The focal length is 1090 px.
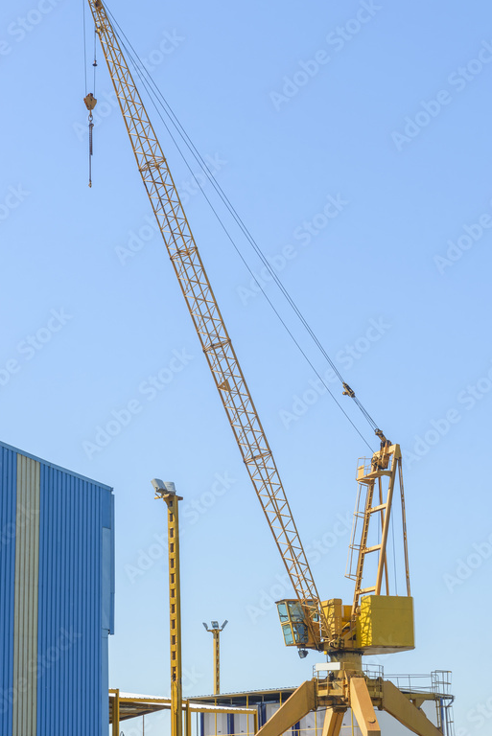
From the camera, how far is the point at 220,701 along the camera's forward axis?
7173 centimetres

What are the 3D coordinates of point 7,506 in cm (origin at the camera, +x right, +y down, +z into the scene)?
(-745, 433, 3355)

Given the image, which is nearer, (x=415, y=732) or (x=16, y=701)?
(x=16, y=701)

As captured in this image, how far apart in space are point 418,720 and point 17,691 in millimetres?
32829

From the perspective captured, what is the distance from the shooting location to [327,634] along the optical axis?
61399 millimetres

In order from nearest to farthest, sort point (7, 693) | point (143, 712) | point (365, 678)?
point (7, 693) → point (143, 712) → point (365, 678)

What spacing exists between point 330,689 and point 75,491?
28.3 metres

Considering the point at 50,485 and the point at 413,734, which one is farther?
the point at 413,734

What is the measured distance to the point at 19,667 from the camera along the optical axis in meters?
32.5

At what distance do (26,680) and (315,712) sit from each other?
103 feet

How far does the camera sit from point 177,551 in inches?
1772

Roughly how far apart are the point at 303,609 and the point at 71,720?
30.4 meters

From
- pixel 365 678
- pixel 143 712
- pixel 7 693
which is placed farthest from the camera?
pixel 365 678

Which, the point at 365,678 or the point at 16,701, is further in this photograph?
the point at 365,678

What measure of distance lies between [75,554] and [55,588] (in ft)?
5.05

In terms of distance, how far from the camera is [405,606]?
61.2 metres

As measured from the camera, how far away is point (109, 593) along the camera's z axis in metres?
36.6

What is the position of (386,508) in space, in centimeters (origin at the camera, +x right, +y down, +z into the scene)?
(840, 845, 6507)

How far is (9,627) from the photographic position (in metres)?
32.5

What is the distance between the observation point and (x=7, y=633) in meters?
32.4

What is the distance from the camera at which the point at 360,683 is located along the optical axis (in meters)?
57.6

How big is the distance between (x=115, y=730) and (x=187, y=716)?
23.9 feet

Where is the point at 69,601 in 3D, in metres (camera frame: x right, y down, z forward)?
(-5.73, 7.60, 34.91)
